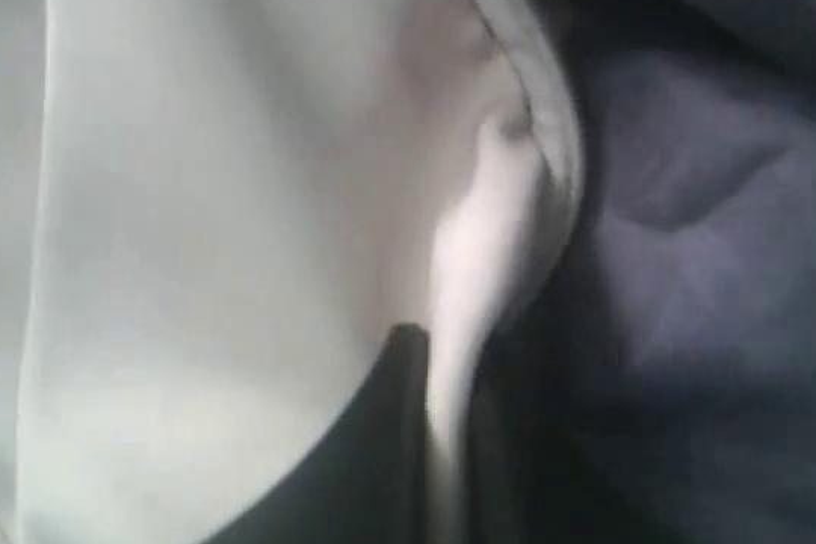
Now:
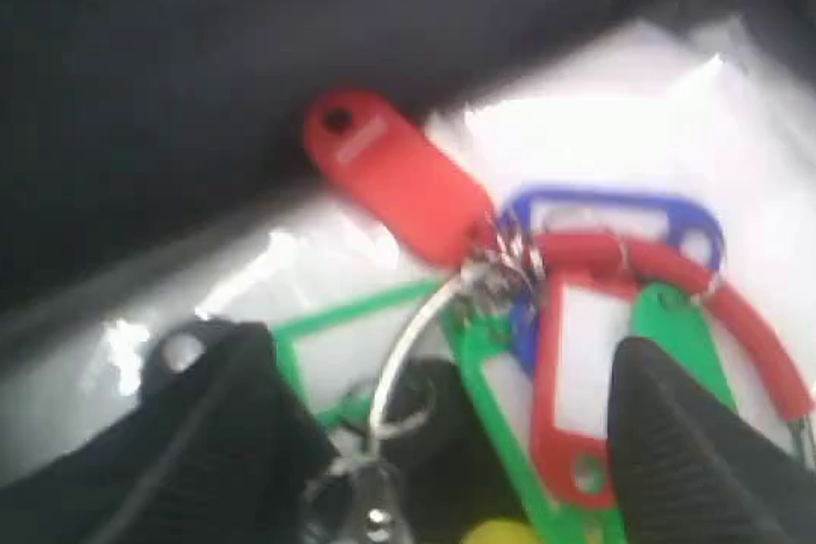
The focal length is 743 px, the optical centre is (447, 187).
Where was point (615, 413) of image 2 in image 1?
on the gripper
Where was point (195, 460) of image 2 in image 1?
on the gripper
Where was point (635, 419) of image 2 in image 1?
on the gripper
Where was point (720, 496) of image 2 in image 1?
on the gripper
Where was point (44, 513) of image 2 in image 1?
on the gripper
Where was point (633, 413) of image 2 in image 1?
on the gripper
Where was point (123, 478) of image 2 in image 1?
on the gripper
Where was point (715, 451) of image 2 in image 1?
on the gripper
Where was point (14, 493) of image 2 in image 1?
on the gripper
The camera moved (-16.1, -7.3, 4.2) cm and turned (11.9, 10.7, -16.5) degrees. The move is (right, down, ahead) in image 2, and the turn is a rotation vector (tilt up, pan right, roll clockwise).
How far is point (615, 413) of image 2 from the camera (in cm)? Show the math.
Same point in image 1: it moves with the camera, so can't triangulate
Depth by eye ~ 11.5 cm
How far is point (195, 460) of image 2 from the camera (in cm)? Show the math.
Same point in image 1: it moves with the camera, so can't triangulate
Depth by eye ~ 8.4 cm
